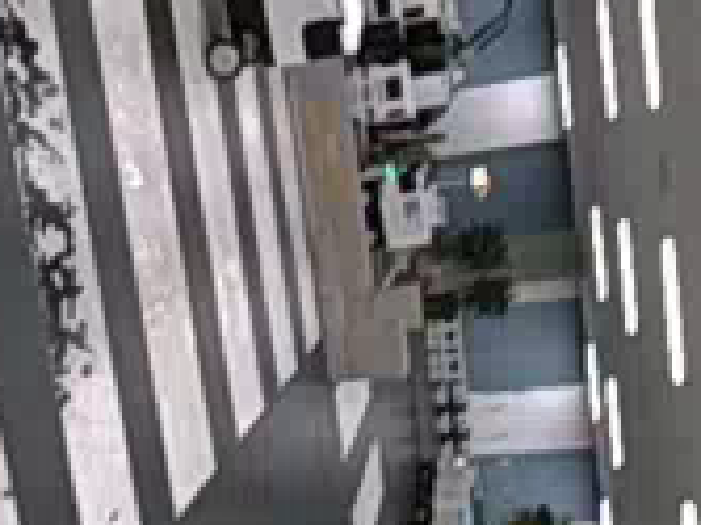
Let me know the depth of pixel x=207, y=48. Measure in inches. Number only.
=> 171.9
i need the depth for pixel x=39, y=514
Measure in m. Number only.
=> 2.168
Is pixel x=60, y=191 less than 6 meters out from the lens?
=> Yes.
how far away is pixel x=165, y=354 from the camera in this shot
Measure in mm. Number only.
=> 3274
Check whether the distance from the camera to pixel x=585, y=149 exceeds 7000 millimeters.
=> Yes.
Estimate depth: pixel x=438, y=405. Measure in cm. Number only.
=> 1420.6
